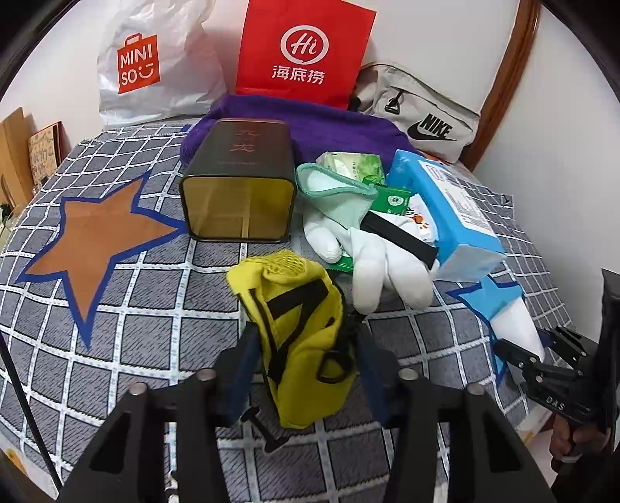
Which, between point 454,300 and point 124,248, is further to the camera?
point 454,300

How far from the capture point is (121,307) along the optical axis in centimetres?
12.4

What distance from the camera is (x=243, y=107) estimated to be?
327 mm

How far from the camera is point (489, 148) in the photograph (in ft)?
1.713

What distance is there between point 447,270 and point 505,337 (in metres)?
0.095

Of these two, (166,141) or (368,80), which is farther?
(368,80)

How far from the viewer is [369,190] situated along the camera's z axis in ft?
0.507

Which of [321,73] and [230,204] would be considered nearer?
[230,204]

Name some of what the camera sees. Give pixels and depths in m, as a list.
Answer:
- dark open tin box (238, 190): 0.144 m
- blue tissue pack (446, 209): 0.185 m

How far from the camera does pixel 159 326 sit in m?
0.125

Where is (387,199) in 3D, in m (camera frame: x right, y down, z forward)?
(0.076, -0.066, 0.209)

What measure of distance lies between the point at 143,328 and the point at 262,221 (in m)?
0.112

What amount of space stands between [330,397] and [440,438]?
100mm

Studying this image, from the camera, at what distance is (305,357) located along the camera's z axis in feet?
0.328

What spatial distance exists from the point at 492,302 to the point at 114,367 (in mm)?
346

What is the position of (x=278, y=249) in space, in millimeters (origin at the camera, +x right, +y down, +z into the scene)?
(-22, -15, 185)

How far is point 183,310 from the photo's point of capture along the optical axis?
0.445ft

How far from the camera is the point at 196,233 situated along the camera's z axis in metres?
0.171
